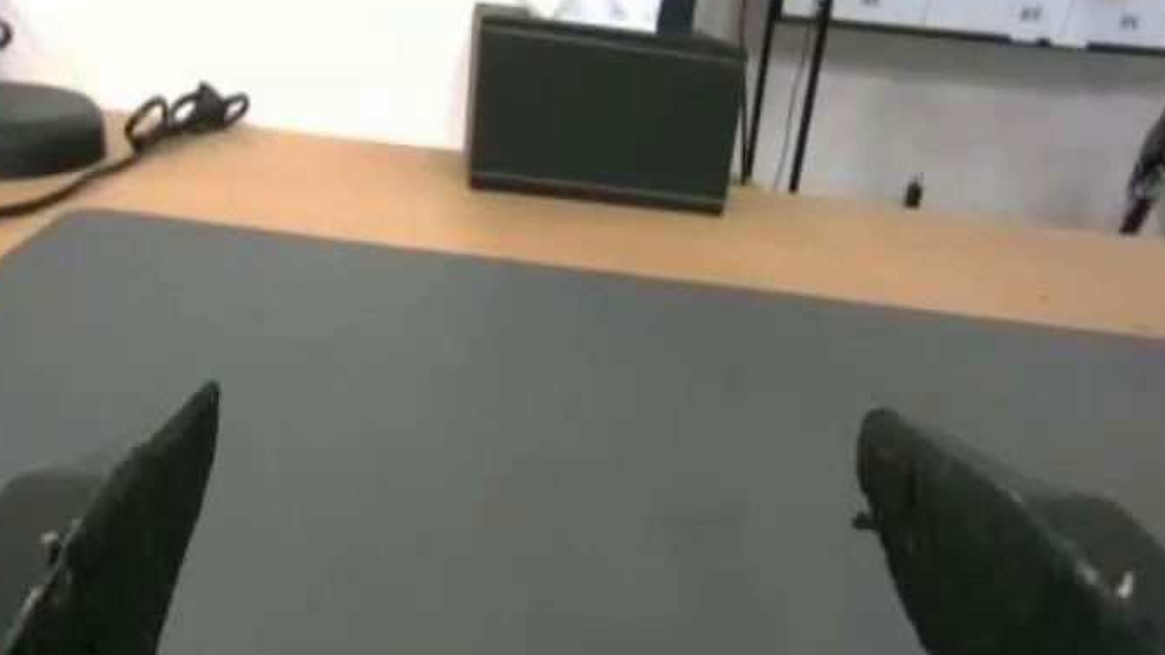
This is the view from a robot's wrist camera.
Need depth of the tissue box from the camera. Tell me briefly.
Looks like 62.9 cm.
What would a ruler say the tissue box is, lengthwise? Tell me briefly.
Approximately 20.4 cm.
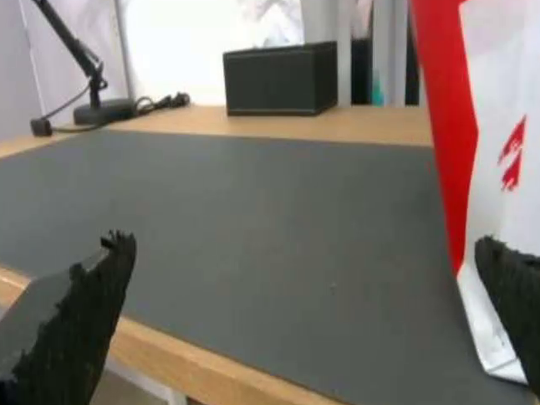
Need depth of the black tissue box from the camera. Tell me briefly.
Looks like 77.3 cm.
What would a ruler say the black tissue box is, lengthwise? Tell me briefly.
Approximately 22.6 cm.
